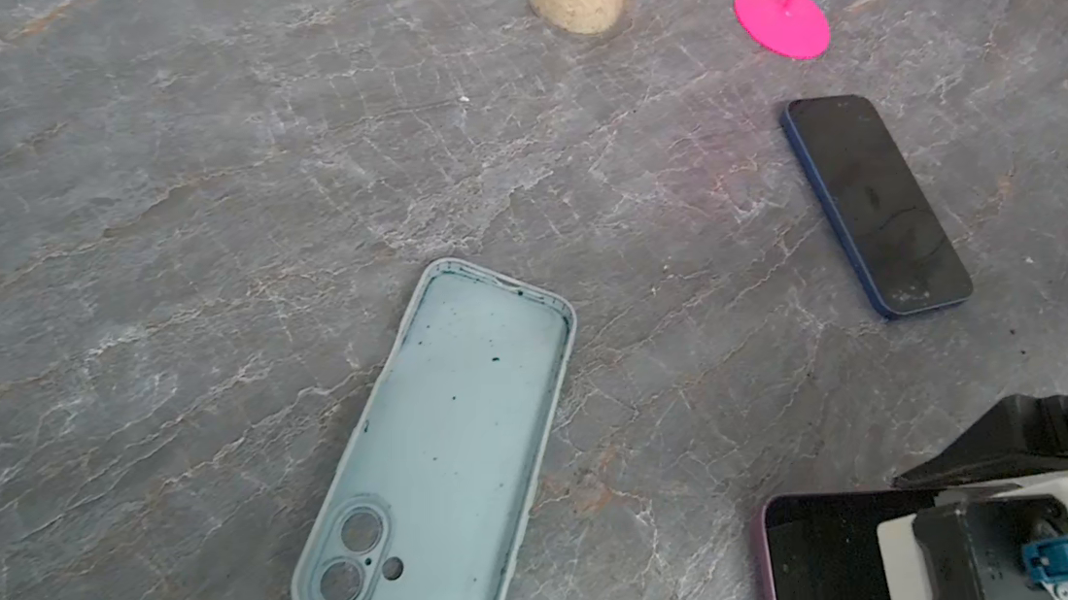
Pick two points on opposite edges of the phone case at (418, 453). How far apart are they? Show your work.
Physical size ~ 7.9 cm
Edges: (352, 432), (536, 490)
Apparent size = sqrt((536 - 352)**2 + (490 - 432)**2) = 193 px
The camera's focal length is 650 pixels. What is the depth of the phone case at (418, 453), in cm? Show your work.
Depth = focal length * physical size / apparent size = 650 * 7.9 / 193 = 26.6 cm
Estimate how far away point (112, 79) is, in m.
0.313
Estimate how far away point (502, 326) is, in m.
0.303
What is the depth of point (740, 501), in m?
0.294
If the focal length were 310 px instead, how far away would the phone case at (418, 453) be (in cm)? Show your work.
Depth = focal length * physical size / apparent size = 310 * 7.9 / 193 = 12.7 cm
